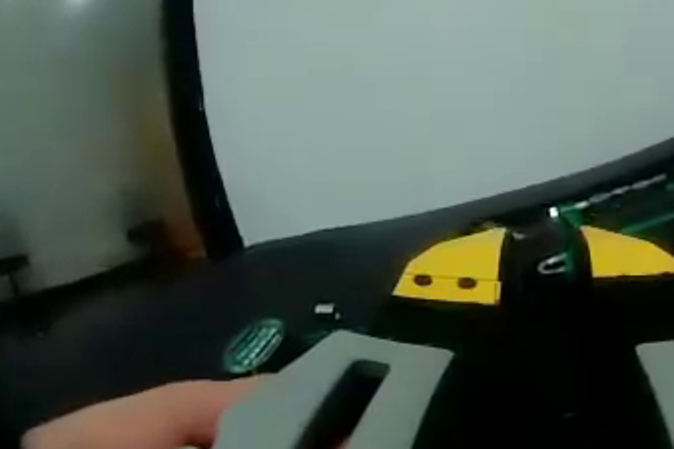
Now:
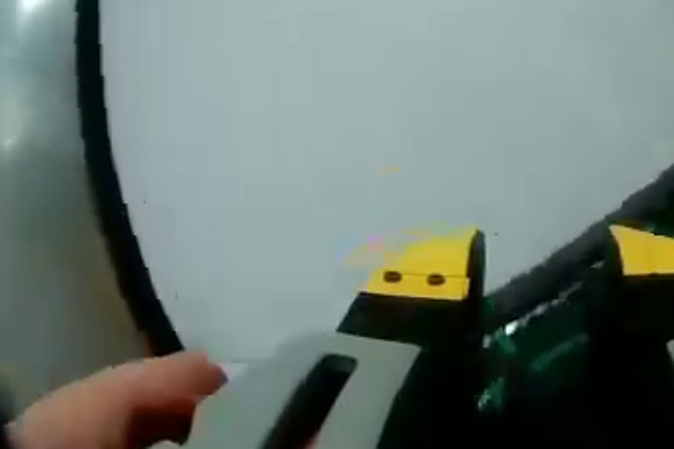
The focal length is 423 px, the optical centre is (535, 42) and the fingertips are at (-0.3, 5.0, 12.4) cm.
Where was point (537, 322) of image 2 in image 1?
[618, 199]
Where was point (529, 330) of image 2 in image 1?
[608, 205]
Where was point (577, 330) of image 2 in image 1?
[663, 212]
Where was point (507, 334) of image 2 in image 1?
[578, 209]
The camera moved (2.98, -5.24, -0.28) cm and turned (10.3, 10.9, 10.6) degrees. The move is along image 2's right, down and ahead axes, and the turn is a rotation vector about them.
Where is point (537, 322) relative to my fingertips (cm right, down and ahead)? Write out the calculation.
In image 1: (618, 199)
Lens distortion: too large to triangulate
Depth by eye ~ 28.9 cm
Right of the camera ~ 0.2 cm
Down from the camera ~ 22.7 cm
Offset = (right, down, depth) - fingertips = (0.2, 22.7, 28.9) - (-0.3, 5.0, 12.4) = (0.5, 17.7, 16.5) cm
Would the fingertips close on that exact spot? no
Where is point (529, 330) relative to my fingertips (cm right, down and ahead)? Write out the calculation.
In image 1: (608, 205)
Lens distortion: too large to triangulate
Depth by eye ~ 27.7 cm
Right of the camera ~ -0.5 cm
Down from the camera ~ 22.6 cm
Offset = (right, down, depth) - fingertips = (-0.5, 22.6, 27.7) - (-0.3, 5.0, 12.4) = (-0.2, 17.6, 15.3) cm
Would the fingertips close on that exact spot? no
